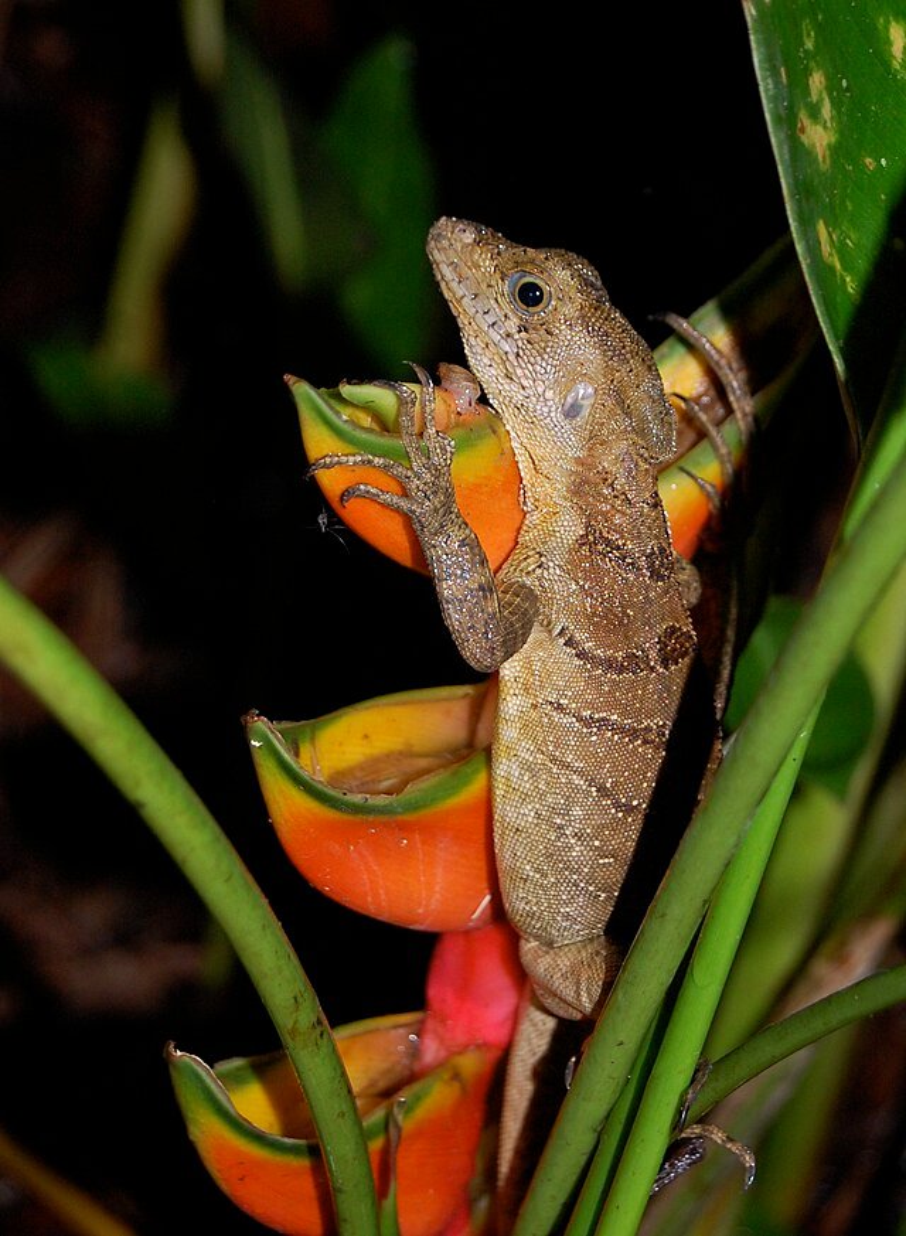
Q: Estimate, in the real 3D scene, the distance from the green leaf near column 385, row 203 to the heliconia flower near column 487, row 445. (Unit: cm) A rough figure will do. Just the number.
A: 15
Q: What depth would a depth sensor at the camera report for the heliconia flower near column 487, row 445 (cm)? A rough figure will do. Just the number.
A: 29
